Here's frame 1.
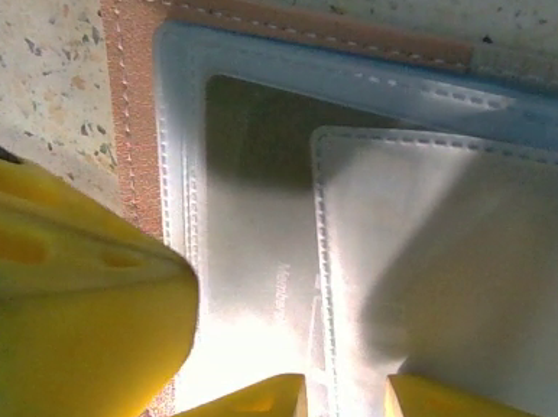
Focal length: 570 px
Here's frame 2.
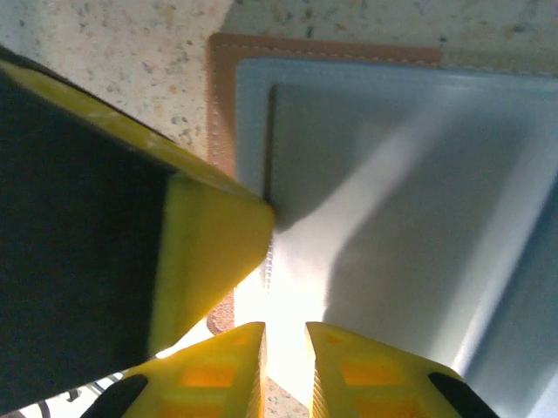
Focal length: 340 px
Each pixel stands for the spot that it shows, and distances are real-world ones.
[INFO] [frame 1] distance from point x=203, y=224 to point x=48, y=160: 4.4 cm.
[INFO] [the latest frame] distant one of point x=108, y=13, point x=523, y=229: Point x=108, y=13.
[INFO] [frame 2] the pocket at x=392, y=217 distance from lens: 7.5 cm.
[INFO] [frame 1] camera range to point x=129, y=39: 10.0 cm.
